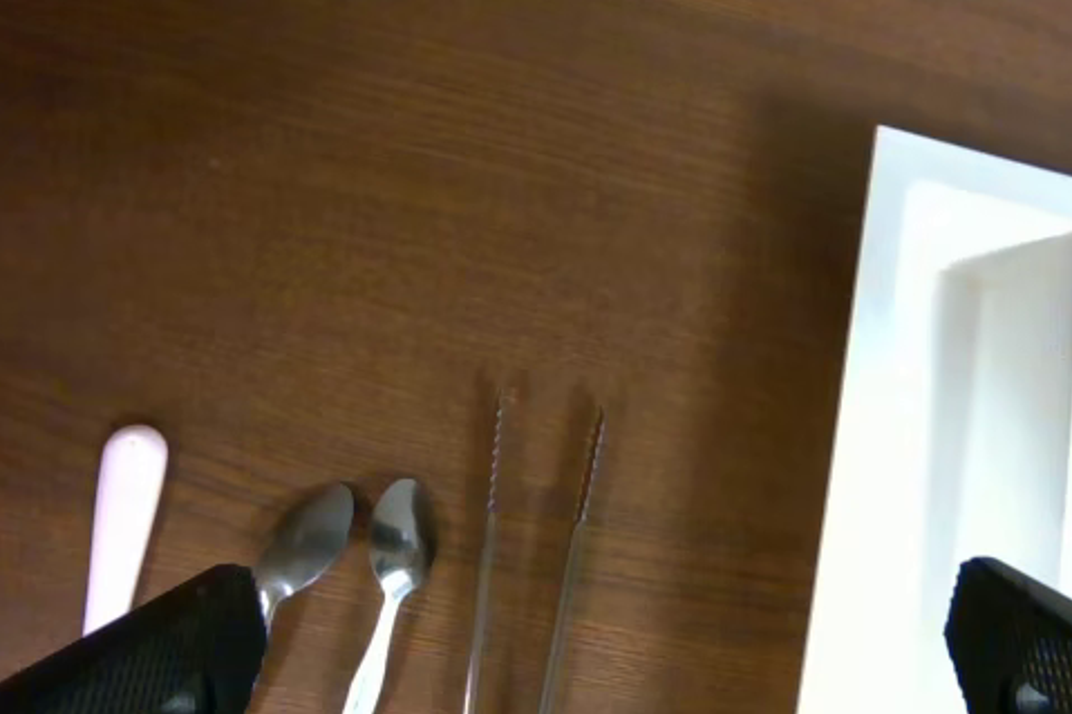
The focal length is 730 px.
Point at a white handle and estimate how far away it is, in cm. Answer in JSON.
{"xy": [133, 453], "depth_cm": 27.1}
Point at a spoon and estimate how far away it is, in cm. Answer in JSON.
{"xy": [312, 531], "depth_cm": 27.0}
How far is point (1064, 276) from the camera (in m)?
0.285
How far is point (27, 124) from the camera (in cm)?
29.7
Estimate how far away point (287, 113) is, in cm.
31.1
